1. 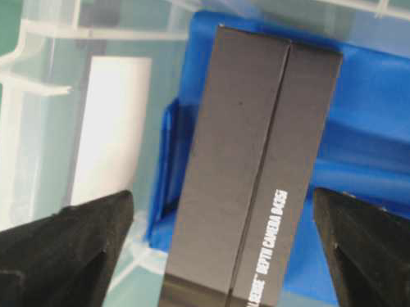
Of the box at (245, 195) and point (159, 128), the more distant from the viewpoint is point (159, 128).
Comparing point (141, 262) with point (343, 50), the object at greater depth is point (141, 262).
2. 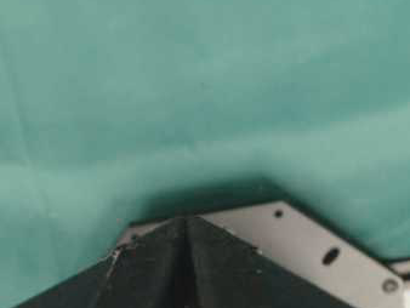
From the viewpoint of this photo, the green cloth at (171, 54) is 42cm away.
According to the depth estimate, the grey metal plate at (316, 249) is 42cm from the camera.
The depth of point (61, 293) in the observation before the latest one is 13cm.
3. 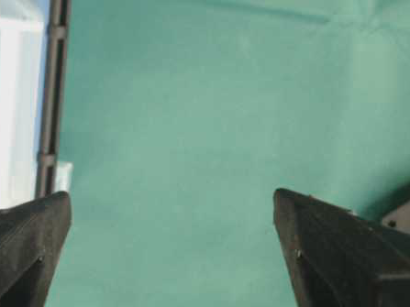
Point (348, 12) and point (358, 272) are 28cm apart.
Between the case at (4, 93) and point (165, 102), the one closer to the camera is the case at (4, 93).
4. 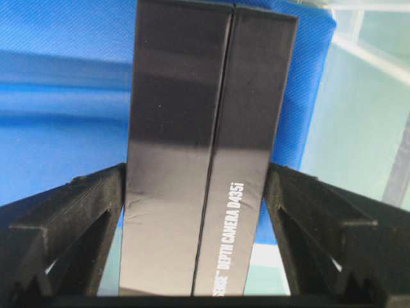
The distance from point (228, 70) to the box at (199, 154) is 3cm.
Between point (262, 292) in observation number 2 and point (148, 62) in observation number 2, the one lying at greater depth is point (148, 62) in observation number 2.
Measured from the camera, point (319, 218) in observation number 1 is 15cm away.
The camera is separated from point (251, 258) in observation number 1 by 23cm.
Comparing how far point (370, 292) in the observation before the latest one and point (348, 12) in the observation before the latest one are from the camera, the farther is point (348, 12) in the observation before the latest one.
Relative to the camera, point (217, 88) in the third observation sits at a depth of 37cm.
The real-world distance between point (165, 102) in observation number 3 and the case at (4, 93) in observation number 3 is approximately 17cm.
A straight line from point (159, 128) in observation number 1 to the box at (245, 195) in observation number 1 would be 8cm long.
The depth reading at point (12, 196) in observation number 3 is 23cm.
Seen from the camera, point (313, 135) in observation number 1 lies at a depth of 21cm.
